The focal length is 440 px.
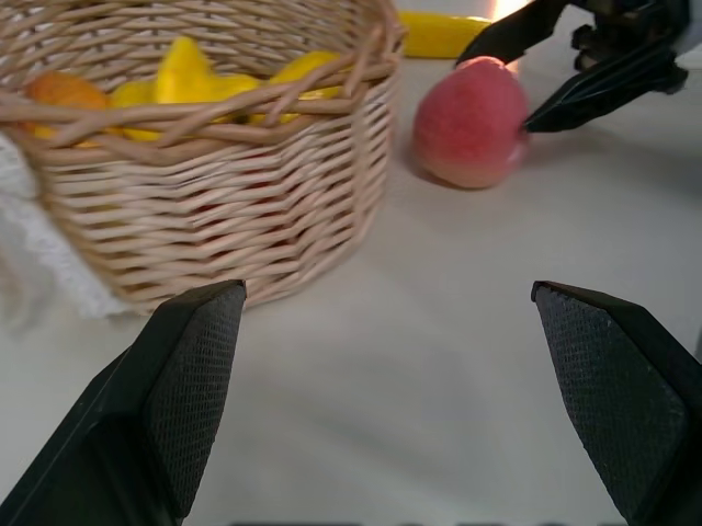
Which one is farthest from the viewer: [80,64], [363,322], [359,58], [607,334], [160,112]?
[80,64]

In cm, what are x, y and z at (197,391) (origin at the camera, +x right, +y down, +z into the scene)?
(-2.6, 2.2, 7.4)

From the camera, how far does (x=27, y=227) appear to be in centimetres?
15.2

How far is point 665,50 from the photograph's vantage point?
0.709ft

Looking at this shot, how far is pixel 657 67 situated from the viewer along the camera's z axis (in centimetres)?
21.8

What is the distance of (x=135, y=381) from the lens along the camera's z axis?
0.061 m

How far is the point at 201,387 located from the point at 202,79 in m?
0.192

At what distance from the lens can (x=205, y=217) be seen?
0.516ft

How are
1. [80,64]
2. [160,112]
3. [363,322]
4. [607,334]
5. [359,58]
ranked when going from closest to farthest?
[607,334] < [160,112] < [359,58] < [363,322] < [80,64]

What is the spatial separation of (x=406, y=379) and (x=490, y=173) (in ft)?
0.443

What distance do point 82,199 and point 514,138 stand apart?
20.9 cm

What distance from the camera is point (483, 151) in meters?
0.239

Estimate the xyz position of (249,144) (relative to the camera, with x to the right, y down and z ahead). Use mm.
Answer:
(-34, -40, 144)

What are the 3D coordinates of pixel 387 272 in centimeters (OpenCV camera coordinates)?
(1.8, 0.4, 21.5)

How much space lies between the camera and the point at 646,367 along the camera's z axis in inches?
2.53

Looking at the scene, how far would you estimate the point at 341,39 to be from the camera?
0.248 metres

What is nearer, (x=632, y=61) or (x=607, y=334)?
(x=607, y=334)

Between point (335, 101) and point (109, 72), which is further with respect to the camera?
point (109, 72)

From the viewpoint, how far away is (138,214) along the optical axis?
14.7cm

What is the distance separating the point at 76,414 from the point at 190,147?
97mm

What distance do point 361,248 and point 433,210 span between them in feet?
0.168

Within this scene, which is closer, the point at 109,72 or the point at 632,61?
the point at 632,61
